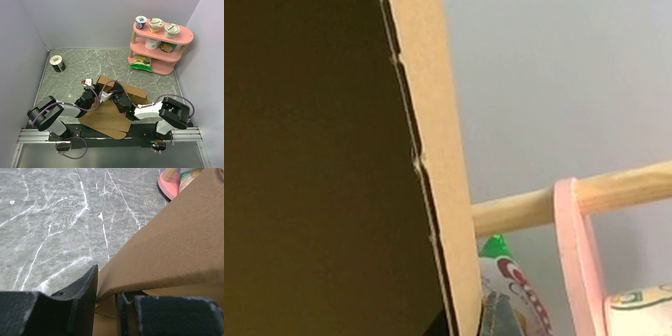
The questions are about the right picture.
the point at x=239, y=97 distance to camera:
6.8 in
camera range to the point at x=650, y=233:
26.1 in
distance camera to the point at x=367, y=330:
6.4 in
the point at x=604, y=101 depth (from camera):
24.5 in
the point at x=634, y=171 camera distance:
19.7 in
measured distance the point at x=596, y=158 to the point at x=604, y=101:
2.4 in
